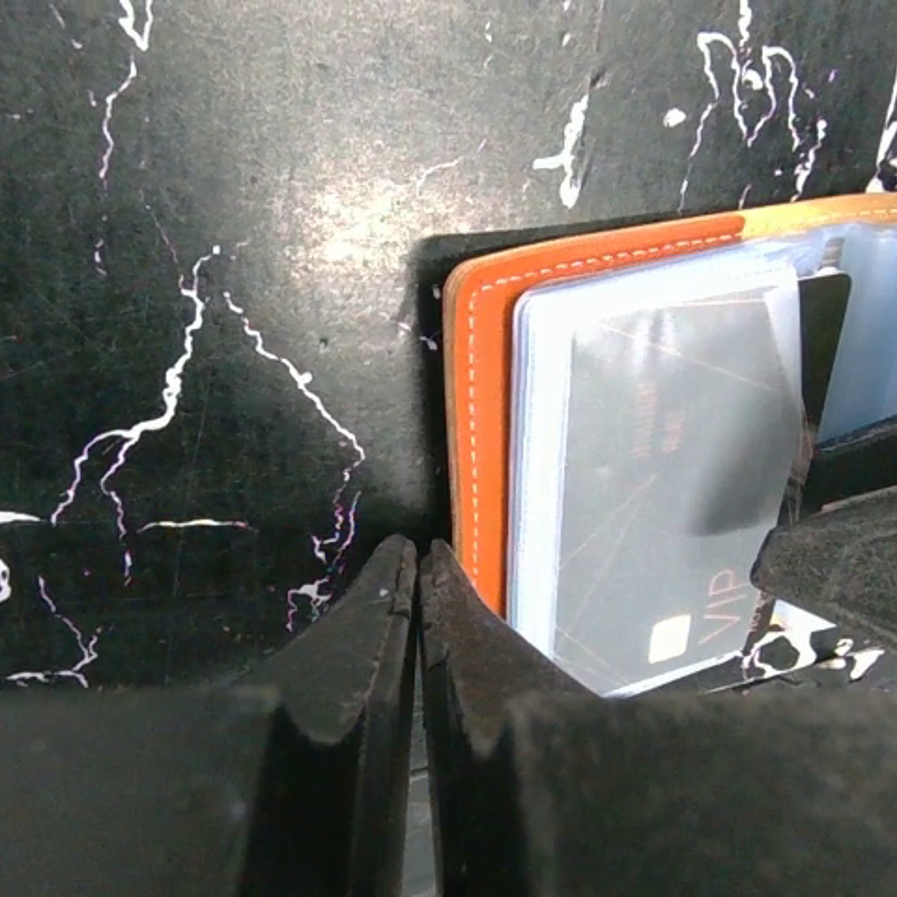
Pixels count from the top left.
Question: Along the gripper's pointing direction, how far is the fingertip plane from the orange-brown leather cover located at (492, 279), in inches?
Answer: 0.6 inches.

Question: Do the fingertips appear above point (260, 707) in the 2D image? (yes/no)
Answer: Yes.

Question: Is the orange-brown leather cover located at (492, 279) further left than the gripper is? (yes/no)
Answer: No.

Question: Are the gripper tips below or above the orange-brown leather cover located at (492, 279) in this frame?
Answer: Below.

